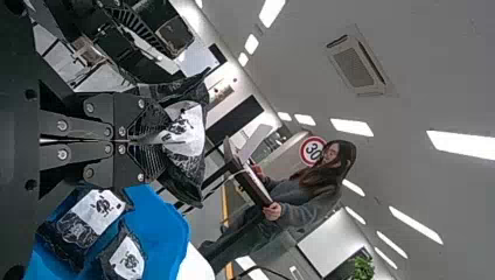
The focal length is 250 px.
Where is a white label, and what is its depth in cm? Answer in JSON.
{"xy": [98, 209], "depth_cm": 36.4}
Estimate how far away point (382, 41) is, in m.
2.597
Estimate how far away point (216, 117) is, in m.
7.125
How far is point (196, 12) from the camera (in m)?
6.967
